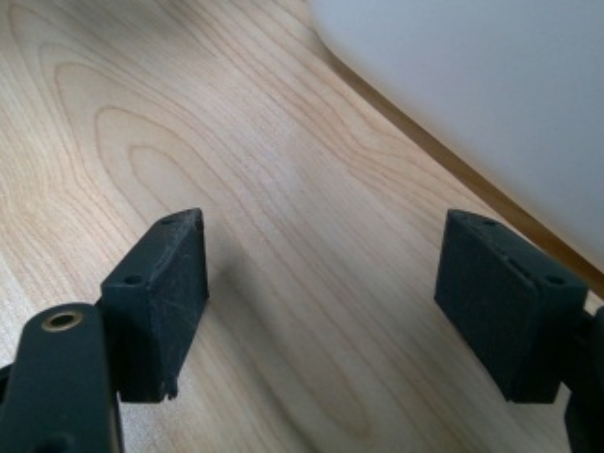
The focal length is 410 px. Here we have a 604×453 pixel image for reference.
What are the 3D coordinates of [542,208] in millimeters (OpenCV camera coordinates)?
(59, -4, 101)

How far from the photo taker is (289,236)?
4.48 inches

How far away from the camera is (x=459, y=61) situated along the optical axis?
9.8cm

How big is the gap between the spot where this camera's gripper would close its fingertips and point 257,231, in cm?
1.9

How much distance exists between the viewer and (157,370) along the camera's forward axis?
0.062 metres

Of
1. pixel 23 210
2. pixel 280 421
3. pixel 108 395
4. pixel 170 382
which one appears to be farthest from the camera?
pixel 23 210

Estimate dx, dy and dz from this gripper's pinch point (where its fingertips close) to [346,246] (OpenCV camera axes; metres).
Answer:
(0.007, -0.001, 0.000)

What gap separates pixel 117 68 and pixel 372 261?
11.3cm

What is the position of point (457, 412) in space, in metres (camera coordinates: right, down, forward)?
(0.035, 0.042, 0.094)

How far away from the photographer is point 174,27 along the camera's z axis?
0.156 metres

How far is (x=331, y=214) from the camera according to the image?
0.118 meters

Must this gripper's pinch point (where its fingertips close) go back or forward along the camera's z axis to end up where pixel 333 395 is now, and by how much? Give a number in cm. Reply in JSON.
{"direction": "back", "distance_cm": 1.8}

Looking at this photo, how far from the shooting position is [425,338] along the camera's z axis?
0.333 ft

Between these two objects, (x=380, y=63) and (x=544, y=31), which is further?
(x=380, y=63)

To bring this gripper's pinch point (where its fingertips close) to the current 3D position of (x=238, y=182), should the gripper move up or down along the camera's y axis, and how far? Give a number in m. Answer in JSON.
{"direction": "up", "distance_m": 0.020}

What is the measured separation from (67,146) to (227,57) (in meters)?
0.063

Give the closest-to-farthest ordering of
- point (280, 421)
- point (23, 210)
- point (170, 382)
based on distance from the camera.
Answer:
point (170, 382), point (280, 421), point (23, 210)

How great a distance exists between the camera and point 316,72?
14.6 cm

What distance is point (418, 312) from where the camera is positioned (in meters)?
0.105

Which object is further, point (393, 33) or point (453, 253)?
point (393, 33)

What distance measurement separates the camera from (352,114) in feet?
0.447

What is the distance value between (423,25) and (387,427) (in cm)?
9.5

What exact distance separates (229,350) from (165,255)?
41 mm

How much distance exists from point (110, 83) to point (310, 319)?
10.7 centimetres

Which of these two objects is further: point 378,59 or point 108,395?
point 378,59

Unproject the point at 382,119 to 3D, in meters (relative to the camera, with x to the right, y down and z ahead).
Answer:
(0.026, -0.035, 0.136)

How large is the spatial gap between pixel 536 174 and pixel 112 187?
0.114 meters
